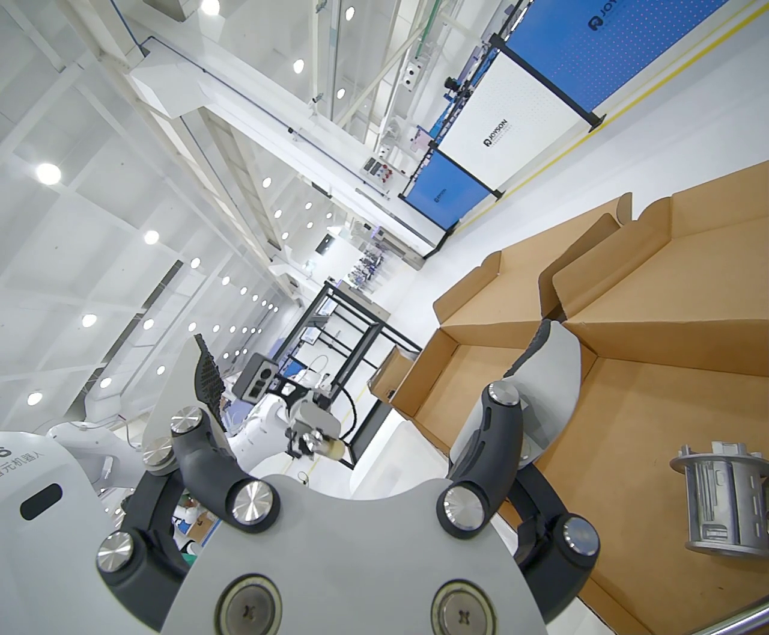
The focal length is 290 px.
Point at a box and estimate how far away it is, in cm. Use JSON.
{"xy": [399, 360], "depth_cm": 161.4}
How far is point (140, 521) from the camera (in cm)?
6.7
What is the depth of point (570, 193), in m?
2.131
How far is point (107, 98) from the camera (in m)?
2.253
